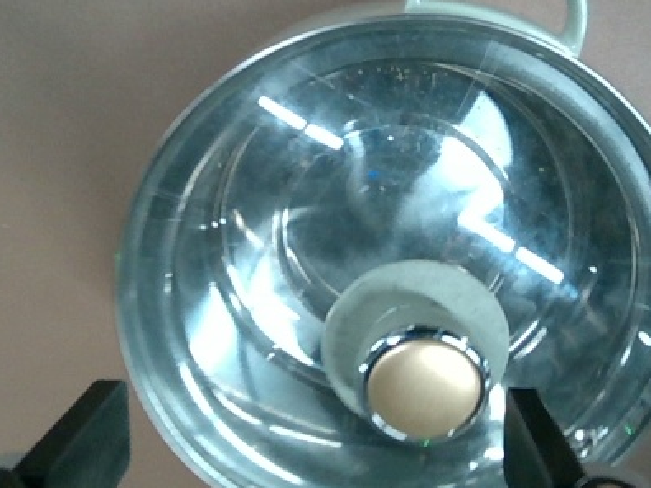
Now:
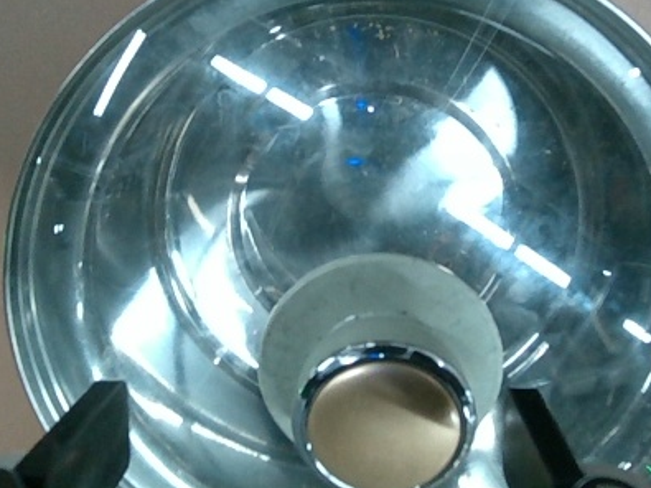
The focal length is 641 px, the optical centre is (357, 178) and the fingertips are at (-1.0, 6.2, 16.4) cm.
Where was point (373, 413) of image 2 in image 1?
[415, 378]
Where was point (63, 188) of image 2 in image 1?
[156, 213]
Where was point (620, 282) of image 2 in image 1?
[602, 277]
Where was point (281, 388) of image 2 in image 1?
[341, 365]
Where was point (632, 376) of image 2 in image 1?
[613, 352]
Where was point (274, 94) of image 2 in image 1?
[311, 129]
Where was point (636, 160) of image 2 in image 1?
[610, 181]
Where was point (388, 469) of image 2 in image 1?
[427, 419]
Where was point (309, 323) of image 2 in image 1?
[362, 314]
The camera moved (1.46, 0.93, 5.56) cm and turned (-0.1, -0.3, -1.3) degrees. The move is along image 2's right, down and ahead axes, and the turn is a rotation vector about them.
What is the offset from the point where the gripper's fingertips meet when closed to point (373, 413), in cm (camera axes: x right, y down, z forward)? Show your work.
Same point in image 1: (415, 378)
Lens distortion: small
Without the rotation = (415, 378) rotated by (0.1, 0.3, 1.3) degrees = (414, 378)
Shift in x = 414 − 373 = 41 px
Pixels from centre = 414 − 357 = 57 px
Depth = (focal length × move right − pixels from centre × move ahead) ÷ shift = (641 × 1.46 − 57 × 5.56) ÷ 41 = (935.86 − 316.92) ÷ 41 = 618.94 ÷ 41 = 15.1 cm
Right of the camera = (x − centre x) × depth ÷ focal length = (373 − 357) × 15.1 ÷ 641 = 0.4 cm
Down from the camera = (y − centre y) × depth ÷ focal length = (413 − 178) × 15.1 ÷ 641 = 5.5 cm
Offset = (right, down, depth) − fingertips = (0.4, 5.5, 15.1) − (-1.0, 6.2, 16.4) = (1.4, -0.7, -1.3) cm
If I closed now, would that point be between the fingertips? yes
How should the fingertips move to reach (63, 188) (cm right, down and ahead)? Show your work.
Same point in image 1: (156, 213)
Lens distortion: small
Without the rotation = (156, 213) rotated by (0.1, 0.3, 1.3) degrees = (159, 207)
Shift in x = 159 − 63 = 96 px
Pixels from centre = 159 − 357 = -198 px
Depth = (focal length × move right − pixels from centre × move ahead) ÷ shift = (641 × 1.46 − (-198) × 5.56) ÷ 96 = (935.86 − (-1100.88)) ÷ 96 = 2036.74 ÷ 96 = 21.2 cm
Right of the camera = (x − centre x) × depth ÷ focal length = (63 − 357) × 21.2 ÷ 641 = -9.7 cm
Down from the camera = (y − centre y) × depth ÷ focal length = (188 − 178) × 21.2 ÷ 641 = 0.3 cm
Offset = (right, down, depth) − fingertips = (-9.7, 0.3, 21.2) − (-1.0, 6.2, 16.4) = (-8.7, -5.9, 4.8) cm
If I closed now, would that point be between the fingertips? no
